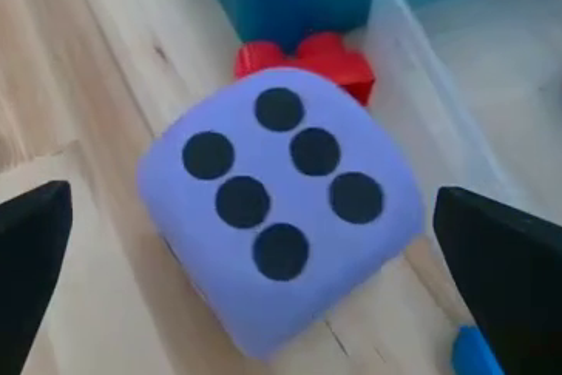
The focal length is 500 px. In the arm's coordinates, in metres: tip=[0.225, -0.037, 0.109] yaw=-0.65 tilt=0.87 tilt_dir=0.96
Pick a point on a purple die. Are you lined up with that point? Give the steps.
Purple die: at (278, 187)
Spot straight below the gripper: (251, 253)
Error right in the image ≈ 0.009 m
Error up in the image ≈ 0.021 m
Image right, in the arm's axes = (cos(yaw), sin(yaw)) = (cos(-0.65), sin(-0.65)) = (0.796, -0.605)
Image up, in the arm's axes = (-sin(yaw), cos(yaw)) = (0.605, 0.796)
Move = error right · image right + error up · image up = 0.009 · (0.796, -0.605) + 0.021 · (0.605, 0.796) = (0.020, 0.011) m
Target = tip + move = (0.225, -0.037) + (0.020, 0.011) = (0.245, -0.026) m
Distance to move = √(0.020² + 0.011²) = 0.023 m
Lined up (within 0.02 m)? 0.023 ≥ 0.02, so no
